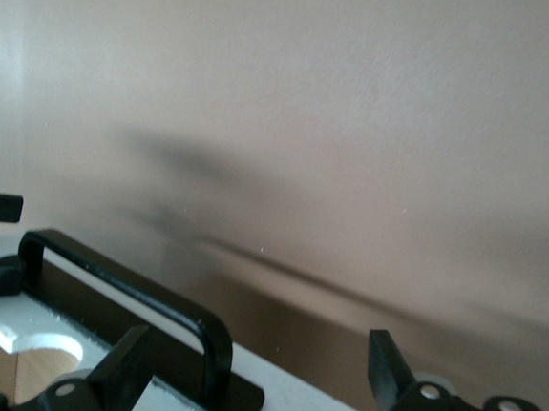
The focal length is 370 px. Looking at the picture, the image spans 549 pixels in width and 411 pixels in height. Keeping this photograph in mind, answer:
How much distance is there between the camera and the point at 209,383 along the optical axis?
6.49 inches

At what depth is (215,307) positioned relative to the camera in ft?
1.19

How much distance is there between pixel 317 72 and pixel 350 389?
9.99 inches

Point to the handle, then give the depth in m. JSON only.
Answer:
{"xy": [123, 282], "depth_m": 0.187}

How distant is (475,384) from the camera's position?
0.813 ft

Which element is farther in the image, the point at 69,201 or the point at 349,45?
the point at 69,201

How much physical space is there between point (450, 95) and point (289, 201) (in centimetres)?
14.2

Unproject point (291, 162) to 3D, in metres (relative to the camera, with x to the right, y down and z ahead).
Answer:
(0.014, -0.035, 0.302)

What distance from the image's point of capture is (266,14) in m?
0.30

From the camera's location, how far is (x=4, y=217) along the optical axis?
0.995 ft

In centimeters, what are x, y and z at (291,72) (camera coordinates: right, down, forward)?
(1.4, -10.6, 29.3)

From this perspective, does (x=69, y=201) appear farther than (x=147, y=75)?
Yes

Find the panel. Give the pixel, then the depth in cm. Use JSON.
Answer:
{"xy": [294, 406], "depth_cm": 16.9}

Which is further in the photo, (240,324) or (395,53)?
(240,324)

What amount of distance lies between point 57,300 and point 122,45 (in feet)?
0.95

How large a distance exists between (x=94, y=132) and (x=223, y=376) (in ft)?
1.19

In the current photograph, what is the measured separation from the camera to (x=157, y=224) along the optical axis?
39.4 centimetres

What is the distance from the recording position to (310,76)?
0.29 metres

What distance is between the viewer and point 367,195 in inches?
10.74
